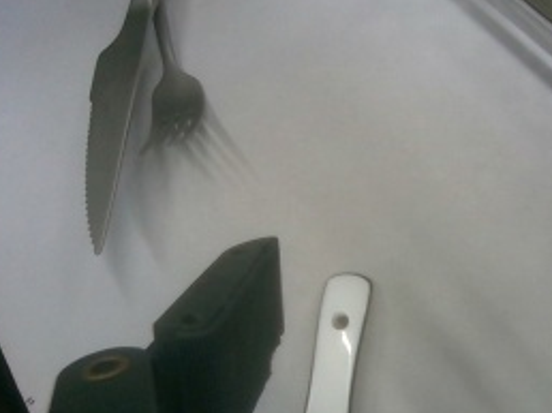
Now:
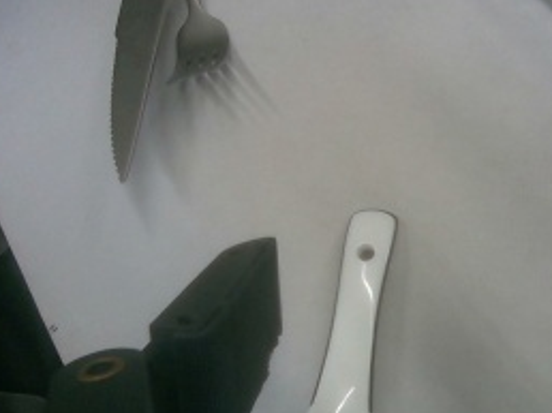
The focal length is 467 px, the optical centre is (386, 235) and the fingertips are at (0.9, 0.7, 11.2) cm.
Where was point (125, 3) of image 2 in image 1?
[99, 65]
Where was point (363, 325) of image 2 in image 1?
[339, 391]
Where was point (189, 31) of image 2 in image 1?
[164, 88]
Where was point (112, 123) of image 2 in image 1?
[87, 192]
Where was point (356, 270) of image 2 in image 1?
[330, 338]
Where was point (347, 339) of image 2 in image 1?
[323, 405]
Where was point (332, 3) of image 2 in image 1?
[306, 58]
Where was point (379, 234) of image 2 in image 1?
[354, 300]
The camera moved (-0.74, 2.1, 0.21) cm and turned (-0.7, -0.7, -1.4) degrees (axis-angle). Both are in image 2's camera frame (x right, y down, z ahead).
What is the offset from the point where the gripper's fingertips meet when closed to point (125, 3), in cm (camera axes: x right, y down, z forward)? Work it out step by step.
Match in image 1: (99, 65)
Lens distortion: small
Without the rotation = (99, 65) rotated by (0.7, 0.7, 1.4) degrees = (110, 53)
Disparity in y = 53 - 3 = 50 px
Pixels from centre = 53 - 235 = -182 px
Depth = (focal length * move down - pixels from centre * move ahead) / disparity = (467 * 2.1 - (-182) * 0.21) / 50 = (980.7 - (-38.22)) / 50 = 1018.92 / 50 = 20.4 cm
Right of the camera ≈ -11.6 cm
Down from the camera ≈ -10.3 cm
Offset = (right, down, depth) - fingertips = (-11.6, -10.3, 20.4) - (0.9, 0.7, 11.2) = (-12.5, -11.0, 9.2) cm
Between the fingers? no
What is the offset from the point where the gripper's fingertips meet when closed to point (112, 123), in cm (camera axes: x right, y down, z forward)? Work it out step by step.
Match in image 1: (87, 192)
Lens distortion: small
Without the rotation = (87, 192) rotated by (0.7, 0.7, 1.4) degrees = (96, 179)
Disparity in y = 179 - 123 = 56 px
Pixels from centre = 179 - 235 = -56 px
Depth = (focal length * move down - pixels from centre * move ahead) / disparity = (467 * 2.1 - (-56) * 0.21) / 56 = (980.7 - (-11.76)) / 56 = 992.46 / 56 = 17.7 cm
Right of the camera = (x - centre x) * depth / focal length = (112 - 386) * 17.7 / 467 = -10.4 cm
Down from the camera = (y - centre y) * depth / focal length = (123 - 235) * 17.7 / 467 = -4.2 cm
Offset = (right, down, depth) - fingertips = (-10.4, -4.2, 17.7) - (0.9, 0.7, 11.2) = (-11.3, -4.9, 6.5) cm
Between the fingers? no
